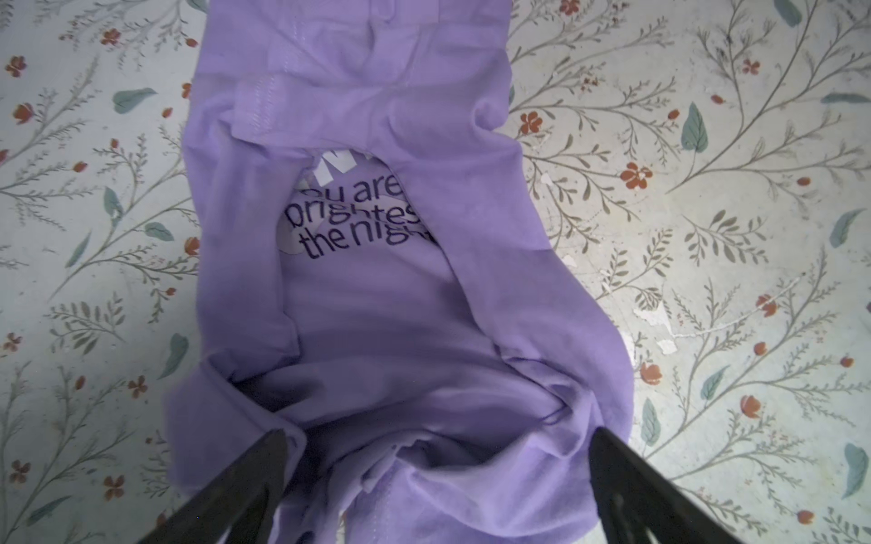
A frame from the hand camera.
1. fingertips to the purple cloth at pixel (406, 335), forward component along the gripper's axis only? I need it in cm. Roughly is fine.
~8cm
2. Should you shift left or right to be lined up with the purple cloth at pixel (406, 335)?
left
